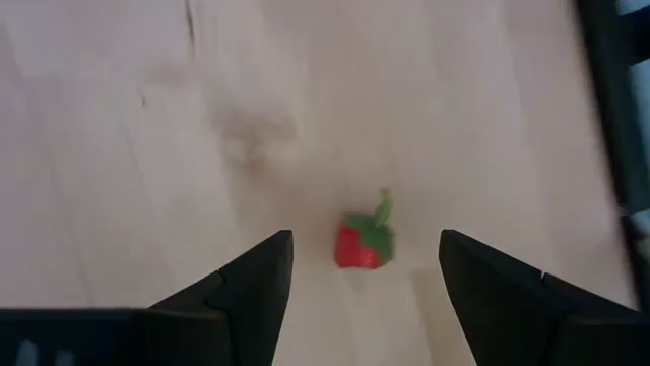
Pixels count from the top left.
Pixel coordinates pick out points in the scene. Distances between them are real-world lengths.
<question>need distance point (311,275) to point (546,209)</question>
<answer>about 16.4 centimeters</answer>
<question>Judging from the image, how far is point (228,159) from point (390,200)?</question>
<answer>about 10.2 centimeters</answer>
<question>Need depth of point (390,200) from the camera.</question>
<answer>about 20.6 centimeters</answer>
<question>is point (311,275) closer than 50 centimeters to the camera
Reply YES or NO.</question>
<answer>YES</answer>
